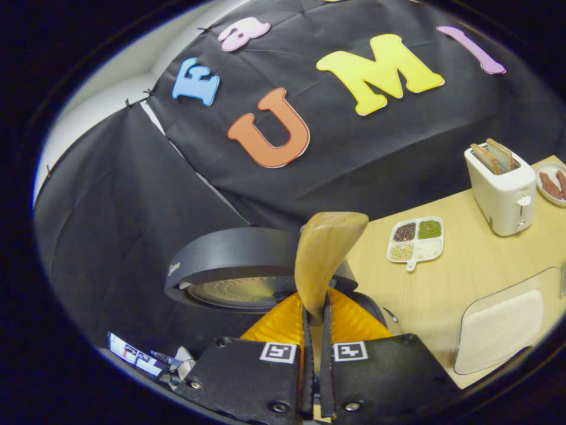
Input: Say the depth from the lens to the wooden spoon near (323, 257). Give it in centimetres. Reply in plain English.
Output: Roughly 9.0 centimeters.
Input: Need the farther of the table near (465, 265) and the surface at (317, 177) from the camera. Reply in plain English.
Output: It would be the surface at (317, 177).
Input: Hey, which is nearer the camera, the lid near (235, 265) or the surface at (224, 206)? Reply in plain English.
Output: That's the lid near (235, 265).
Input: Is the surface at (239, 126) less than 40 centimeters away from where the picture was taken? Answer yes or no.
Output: No.
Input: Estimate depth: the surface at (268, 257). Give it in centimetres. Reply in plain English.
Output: I'd estimate 13.8 centimeters.
